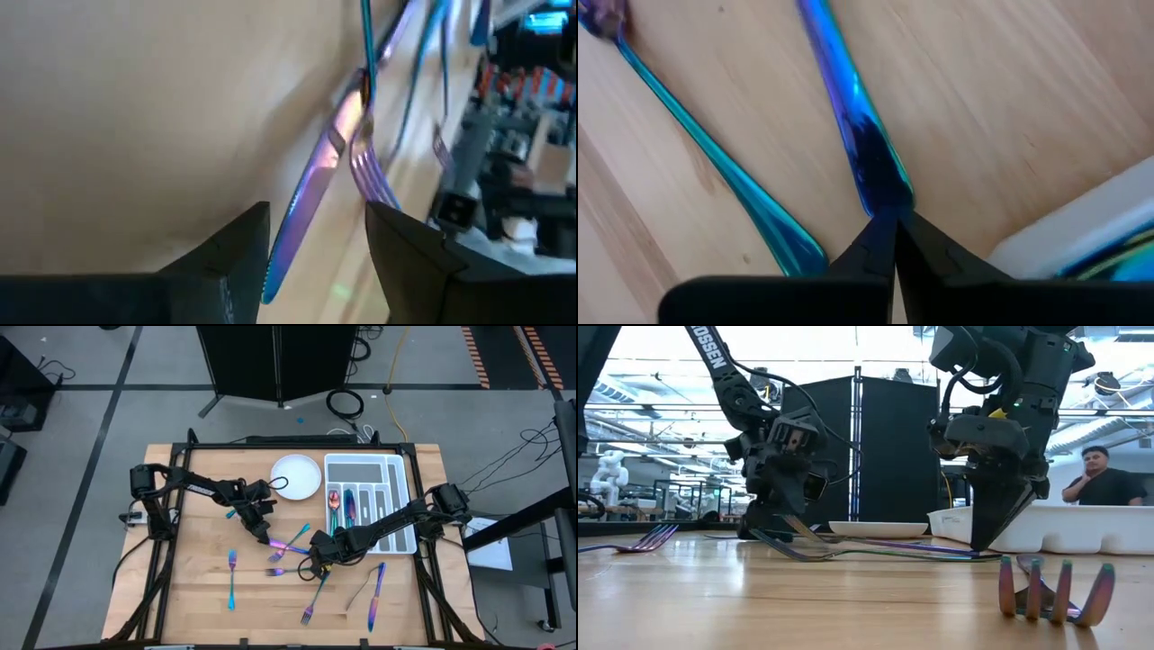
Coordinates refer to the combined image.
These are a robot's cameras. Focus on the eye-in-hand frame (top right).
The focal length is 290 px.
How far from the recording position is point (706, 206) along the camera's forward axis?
11.9cm

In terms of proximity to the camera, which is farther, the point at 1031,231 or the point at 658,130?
the point at 658,130

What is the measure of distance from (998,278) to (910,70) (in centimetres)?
7.7

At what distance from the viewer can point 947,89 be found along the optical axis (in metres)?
0.107

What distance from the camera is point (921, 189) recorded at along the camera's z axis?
109 millimetres

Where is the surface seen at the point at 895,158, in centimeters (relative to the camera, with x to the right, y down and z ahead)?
(1.0, -0.2, 10.7)

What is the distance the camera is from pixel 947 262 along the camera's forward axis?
0.208 feet

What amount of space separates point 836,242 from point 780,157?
0.131ft

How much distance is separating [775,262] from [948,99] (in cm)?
9.2

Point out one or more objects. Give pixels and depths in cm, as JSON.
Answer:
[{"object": "blue handle", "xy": [853, 126], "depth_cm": 10.7}]

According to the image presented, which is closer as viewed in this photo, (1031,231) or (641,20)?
(1031,231)

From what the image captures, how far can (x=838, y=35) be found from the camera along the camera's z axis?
10.8 centimetres

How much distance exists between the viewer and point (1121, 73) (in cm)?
9.9

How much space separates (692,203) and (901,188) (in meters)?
0.086

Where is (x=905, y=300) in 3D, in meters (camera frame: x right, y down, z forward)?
(0.011, 0.041, 0.087)

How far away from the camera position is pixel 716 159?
11.6 centimetres

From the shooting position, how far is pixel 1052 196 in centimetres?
10.3
